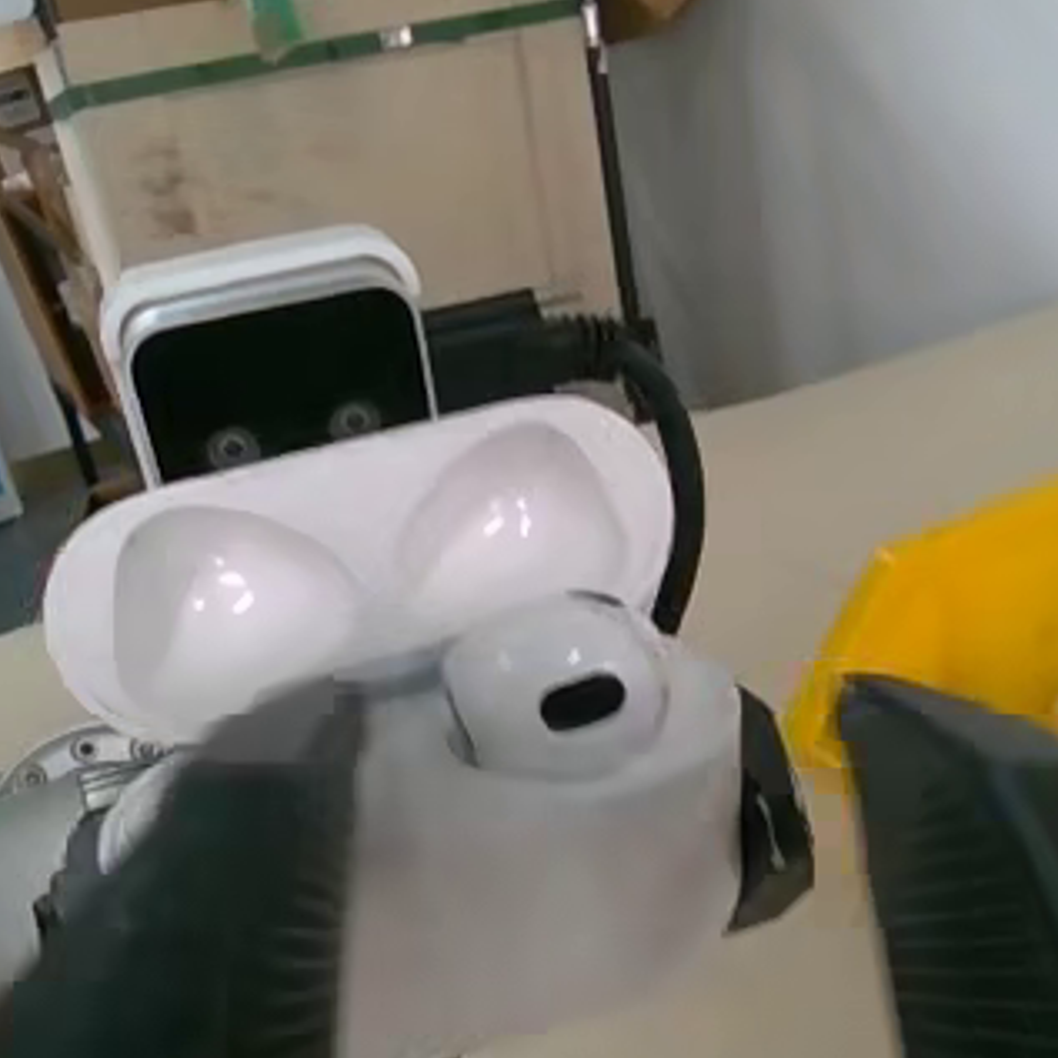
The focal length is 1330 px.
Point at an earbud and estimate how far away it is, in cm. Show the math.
Position in the image: (559, 685)
Edge pixels: (460, 725), (667, 659)
Size in the image = sqrt((667 - 460)**2 + (725 - 659)**2) = 217 px
Real size ~ 1.8 cm
Depth = focal length * real size / size in the image = 1330 * 1.8 / 217 = 11.0 cm
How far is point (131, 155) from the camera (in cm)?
94.1
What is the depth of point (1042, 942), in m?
0.068
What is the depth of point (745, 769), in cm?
11.7
